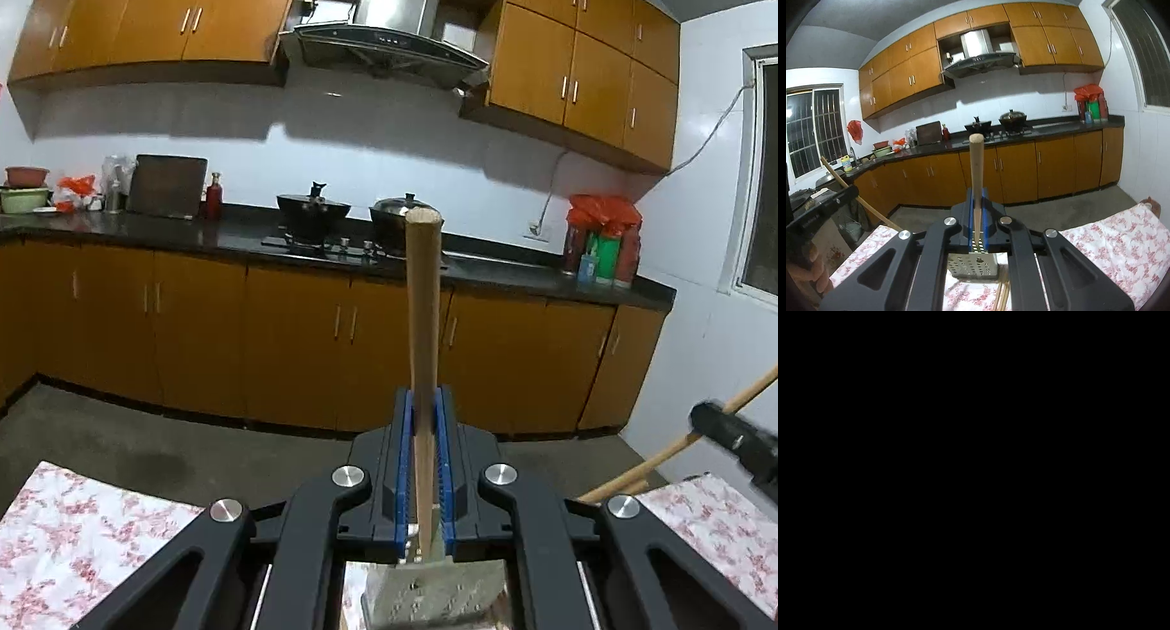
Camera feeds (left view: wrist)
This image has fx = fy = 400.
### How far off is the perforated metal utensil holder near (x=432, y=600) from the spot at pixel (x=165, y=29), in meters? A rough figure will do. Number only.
2.0

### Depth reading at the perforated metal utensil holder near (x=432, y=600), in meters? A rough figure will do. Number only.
0.3

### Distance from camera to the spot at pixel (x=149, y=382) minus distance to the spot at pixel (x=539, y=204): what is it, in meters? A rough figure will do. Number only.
-0.6

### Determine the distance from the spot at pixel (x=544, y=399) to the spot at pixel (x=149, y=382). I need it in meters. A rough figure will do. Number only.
1.7

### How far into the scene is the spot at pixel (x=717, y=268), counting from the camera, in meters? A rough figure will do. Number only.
1.4

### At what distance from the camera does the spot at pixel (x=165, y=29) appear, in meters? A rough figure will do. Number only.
1.2

